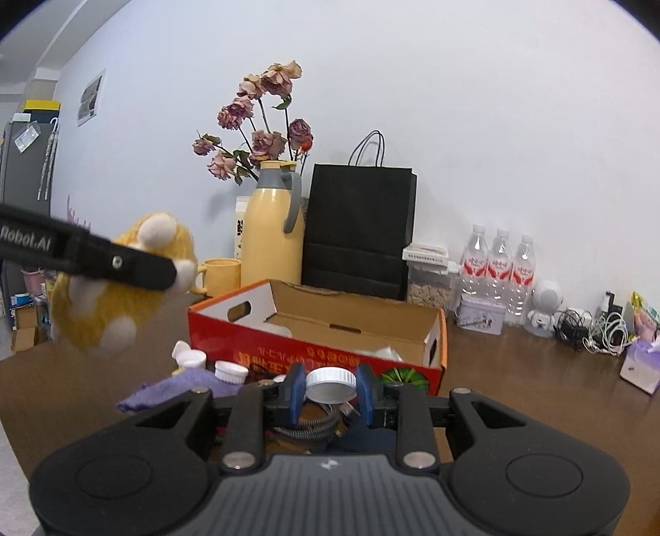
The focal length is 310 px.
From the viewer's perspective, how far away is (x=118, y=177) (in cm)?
119.3

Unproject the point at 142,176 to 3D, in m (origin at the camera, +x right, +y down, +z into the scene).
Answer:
(-0.841, -0.540, 1.109)

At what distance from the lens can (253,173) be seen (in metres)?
0.75

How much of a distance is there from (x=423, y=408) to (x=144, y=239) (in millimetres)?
160

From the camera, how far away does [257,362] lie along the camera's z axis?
0.36m

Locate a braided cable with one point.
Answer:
(309, 425)

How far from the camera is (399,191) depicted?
2.064 ft

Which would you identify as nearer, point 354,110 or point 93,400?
point 93,400

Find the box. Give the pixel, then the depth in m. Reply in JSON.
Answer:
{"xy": [314, 355], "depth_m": 0.328}

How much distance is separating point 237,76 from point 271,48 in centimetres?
15.8

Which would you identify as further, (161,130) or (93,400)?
(161,130)

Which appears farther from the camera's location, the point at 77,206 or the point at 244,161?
the point at 77,206

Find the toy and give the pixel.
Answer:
[119, 288]

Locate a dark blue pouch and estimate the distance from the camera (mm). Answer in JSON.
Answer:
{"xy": [363, 441], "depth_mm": 227}

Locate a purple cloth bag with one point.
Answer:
(177, 388)

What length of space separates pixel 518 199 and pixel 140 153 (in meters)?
1.47

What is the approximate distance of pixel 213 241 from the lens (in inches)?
39.67

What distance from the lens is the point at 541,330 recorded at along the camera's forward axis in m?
0.61

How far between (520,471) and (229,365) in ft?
1.15

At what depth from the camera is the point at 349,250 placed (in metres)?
0.71

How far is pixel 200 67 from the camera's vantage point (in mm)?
875

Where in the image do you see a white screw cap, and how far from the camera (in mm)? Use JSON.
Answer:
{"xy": [331, 384], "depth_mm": 124}

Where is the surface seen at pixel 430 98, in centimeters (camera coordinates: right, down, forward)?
(26.0, -51.7, 64.4)
